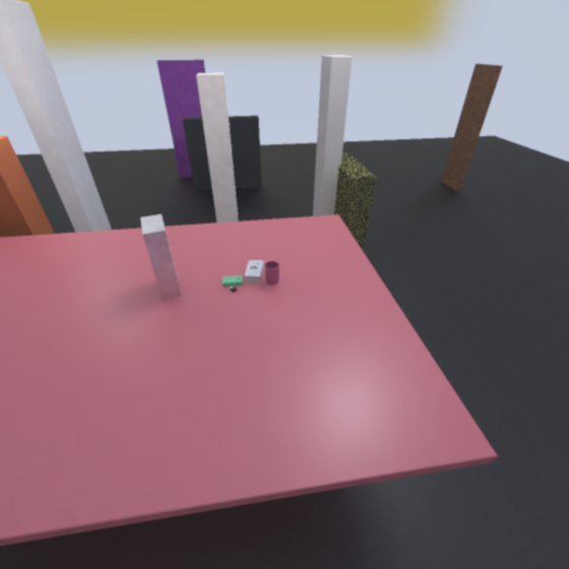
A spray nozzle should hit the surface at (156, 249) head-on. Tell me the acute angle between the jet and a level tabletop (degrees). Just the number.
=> 0
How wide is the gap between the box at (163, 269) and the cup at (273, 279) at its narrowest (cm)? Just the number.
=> 29
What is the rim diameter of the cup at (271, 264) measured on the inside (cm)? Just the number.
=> 5
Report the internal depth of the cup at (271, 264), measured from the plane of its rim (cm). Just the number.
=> 6
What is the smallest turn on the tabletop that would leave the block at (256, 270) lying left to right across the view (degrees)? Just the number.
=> 86
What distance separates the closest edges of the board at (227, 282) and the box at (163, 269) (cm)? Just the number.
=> 14
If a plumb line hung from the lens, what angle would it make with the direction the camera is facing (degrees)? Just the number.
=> 53
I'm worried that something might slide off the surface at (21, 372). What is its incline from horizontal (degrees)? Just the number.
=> 0
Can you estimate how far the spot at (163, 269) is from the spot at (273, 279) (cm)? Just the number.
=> 36
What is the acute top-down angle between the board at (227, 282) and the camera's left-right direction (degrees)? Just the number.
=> 8
